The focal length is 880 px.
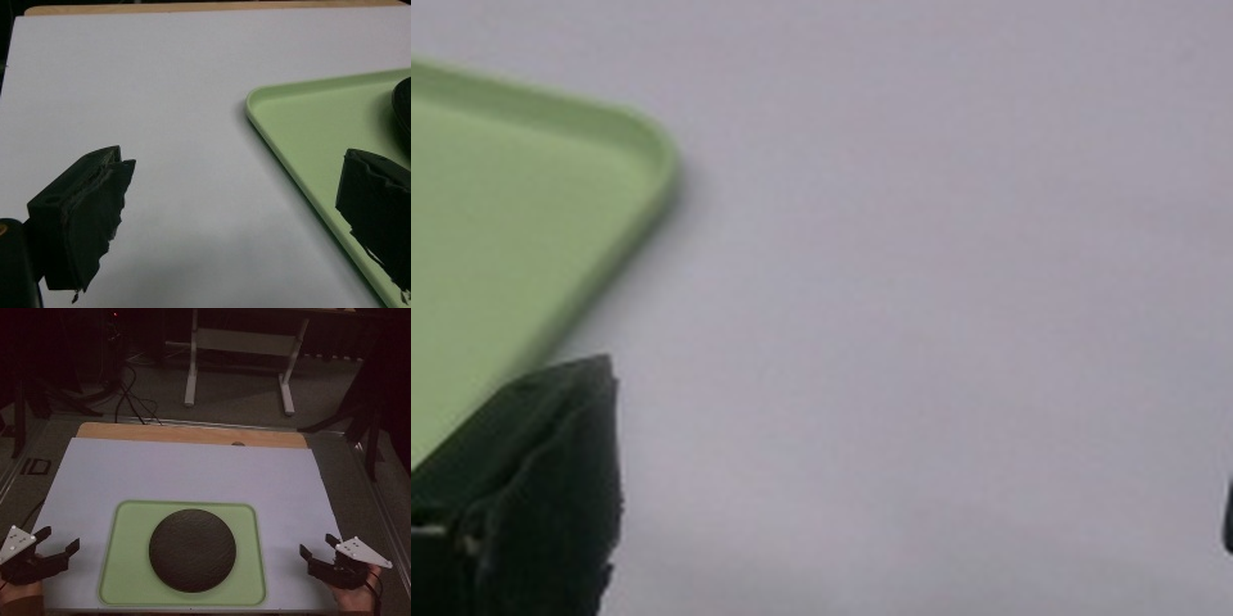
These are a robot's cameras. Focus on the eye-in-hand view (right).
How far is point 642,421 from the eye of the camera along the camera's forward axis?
8.39 inches

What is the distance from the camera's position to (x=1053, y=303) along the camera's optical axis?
246mm

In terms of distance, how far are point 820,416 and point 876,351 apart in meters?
0.027

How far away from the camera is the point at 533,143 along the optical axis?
0.940ft

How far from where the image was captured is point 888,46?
349mm

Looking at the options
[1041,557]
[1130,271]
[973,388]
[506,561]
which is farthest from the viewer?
[1130,271]

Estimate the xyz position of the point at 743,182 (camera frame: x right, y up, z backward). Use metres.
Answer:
(-0.025, 0.039, -0.283)

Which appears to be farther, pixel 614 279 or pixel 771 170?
pixel 771 170

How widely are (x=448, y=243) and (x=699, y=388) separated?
0.299 feet

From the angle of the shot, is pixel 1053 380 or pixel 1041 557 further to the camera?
pixel 1053 380

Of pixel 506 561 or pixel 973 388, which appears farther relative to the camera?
pixel 973 388

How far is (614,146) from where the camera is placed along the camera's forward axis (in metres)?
0.283

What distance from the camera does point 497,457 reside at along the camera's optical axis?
0.074 meters

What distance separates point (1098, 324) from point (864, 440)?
78mm

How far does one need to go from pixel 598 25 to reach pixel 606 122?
0.090 meters

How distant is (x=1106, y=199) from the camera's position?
28.1 cm

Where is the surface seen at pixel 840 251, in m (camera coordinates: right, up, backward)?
(0.005, 0.016, -0.260)

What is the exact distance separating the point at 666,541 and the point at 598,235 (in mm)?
105

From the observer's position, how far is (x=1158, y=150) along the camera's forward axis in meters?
0.301

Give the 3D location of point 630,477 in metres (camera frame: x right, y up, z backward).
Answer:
(-0.044, -0.039, -0.201)

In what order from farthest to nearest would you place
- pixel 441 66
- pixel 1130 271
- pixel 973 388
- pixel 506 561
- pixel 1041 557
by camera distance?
pixel 441 66
pixel 1130 271
pixel 973 388
pixel 1041 557
pixel 506 561

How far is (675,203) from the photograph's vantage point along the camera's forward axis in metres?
0.275

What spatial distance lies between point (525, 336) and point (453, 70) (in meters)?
0.118
